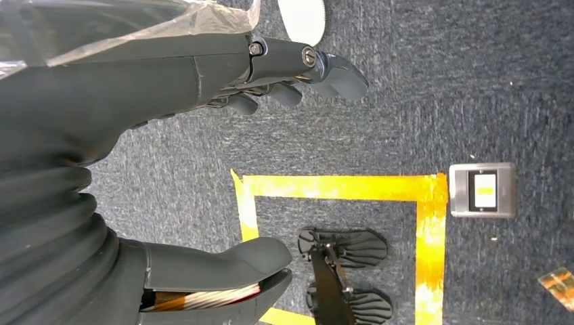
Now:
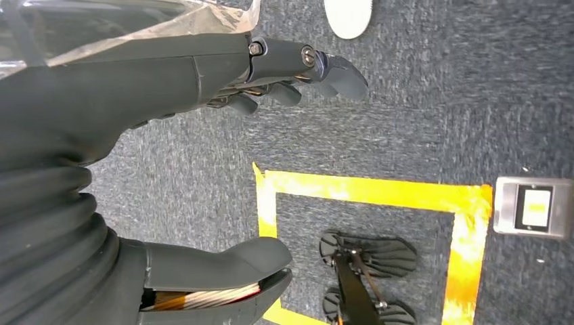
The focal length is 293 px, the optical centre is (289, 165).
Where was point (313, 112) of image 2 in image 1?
[281, 118]
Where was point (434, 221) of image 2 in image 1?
[399, 211]
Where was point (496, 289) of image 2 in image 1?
[459, 269]
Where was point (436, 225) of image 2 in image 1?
[401, 214]
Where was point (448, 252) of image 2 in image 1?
[414, 239]
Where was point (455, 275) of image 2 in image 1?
[422, 260]
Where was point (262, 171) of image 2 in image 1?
[240, 177]
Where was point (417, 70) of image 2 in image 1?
[370, 73]
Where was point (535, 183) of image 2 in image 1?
[482, 168]
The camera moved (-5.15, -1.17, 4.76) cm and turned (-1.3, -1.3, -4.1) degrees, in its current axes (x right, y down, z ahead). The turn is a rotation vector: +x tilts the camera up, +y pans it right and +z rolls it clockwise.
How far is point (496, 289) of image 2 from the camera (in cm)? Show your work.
In image 1: (459, 269)
Lens distortion: small
Corrected for the turn = (459, 269) rotated by (1.3, 1.3, 4.1) degrees = (459, 275)
Parallax in x = 459 - 496 = -37 px
Pixels from centre = 459 - 289 = 170 px
Depth = (focal length × move right - pixels from centre × move ahead) / parallax = (293 × (-5.15) - 170 × 4.76) / (-37) = (-1508.95 - 809.2) / (-37) = -2318.15 / (-37) = 62.7 cm
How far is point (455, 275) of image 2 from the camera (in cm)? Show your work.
In image 1: (422, 260)
Lens distortion: small
Corrected for the turn = (422, 260) rotated by (1.3, 1.3, 4.1) degrees = (422, 263)
Parallax in x = 422 - 455 = -33 px
Pixels from centre = 422 - 289 = 133 px
Depth = (focal length × move right - pixels from centre × move ahead) / parallax = (293 × (-5.15) - 133 × 4.76) / (-33) = (-1508.95 - 633.08) / (-33) = -2142.03 / (-33) = 64.9 cm
